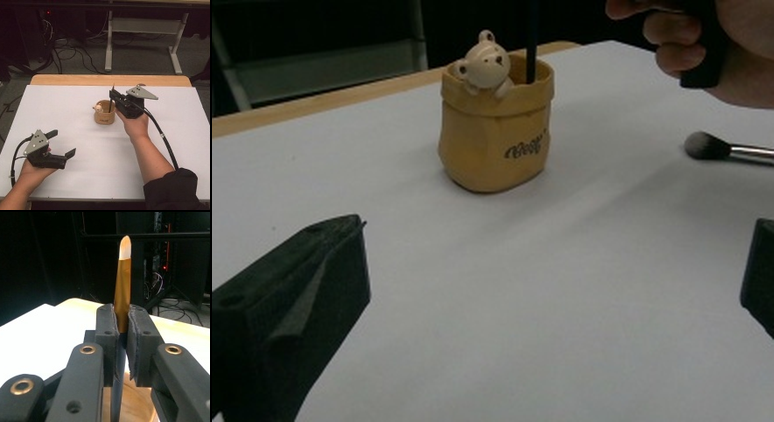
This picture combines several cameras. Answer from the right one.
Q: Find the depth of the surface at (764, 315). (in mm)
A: 81
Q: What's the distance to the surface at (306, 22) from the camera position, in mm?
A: 1486
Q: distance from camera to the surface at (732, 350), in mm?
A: 179
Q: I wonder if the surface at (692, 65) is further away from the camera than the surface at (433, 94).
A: No
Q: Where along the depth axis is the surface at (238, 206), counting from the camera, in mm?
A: 266
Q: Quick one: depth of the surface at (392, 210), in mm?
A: 266
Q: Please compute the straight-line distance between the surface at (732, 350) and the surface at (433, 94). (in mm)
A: 374
